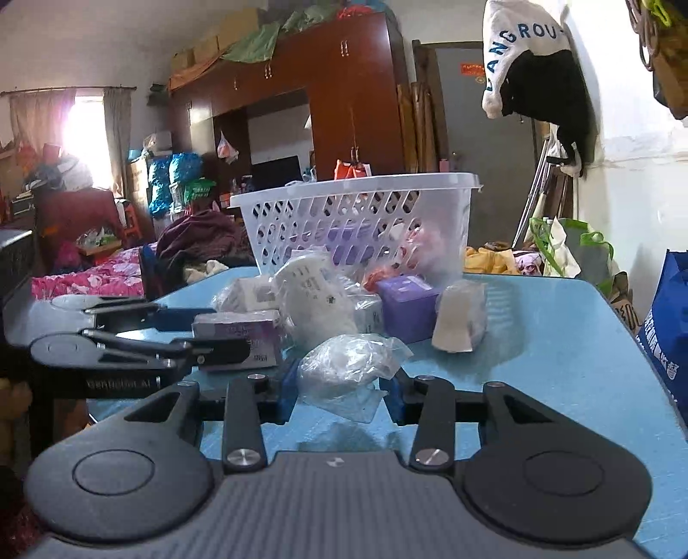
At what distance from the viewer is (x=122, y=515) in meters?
0.034

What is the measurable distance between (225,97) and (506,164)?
2765 mm

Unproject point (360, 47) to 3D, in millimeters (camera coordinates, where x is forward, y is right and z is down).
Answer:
(2089, 166, -1973)

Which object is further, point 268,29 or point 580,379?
point 268,29

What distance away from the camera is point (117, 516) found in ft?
0.108

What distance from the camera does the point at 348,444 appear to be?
0.513 feet

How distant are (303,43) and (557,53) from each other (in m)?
2.216

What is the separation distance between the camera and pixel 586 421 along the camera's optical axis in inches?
5.17

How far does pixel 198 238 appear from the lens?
138.8 centimetres

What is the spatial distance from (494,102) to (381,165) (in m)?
1.472

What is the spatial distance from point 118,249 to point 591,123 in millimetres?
3572

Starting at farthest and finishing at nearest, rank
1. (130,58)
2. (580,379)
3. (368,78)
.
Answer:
(130,58)
(368,78)
(580,379)

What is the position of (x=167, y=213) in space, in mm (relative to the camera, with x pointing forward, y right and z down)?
(3027, -1863, -803)

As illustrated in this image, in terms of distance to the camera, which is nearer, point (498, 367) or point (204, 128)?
point (498, 367)

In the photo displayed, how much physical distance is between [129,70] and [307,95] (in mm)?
2521

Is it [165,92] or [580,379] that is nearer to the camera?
[580,379]

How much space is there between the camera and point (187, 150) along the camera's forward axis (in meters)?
3.170

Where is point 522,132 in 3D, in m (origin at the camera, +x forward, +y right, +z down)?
(2.123, 1.503, -1.289)

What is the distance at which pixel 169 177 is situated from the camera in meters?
2.957

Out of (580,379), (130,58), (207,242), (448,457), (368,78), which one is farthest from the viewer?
(130,58)

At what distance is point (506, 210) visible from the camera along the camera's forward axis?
239.0 cm

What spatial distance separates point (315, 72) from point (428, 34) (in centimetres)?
116.6

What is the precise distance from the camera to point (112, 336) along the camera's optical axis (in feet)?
0.505
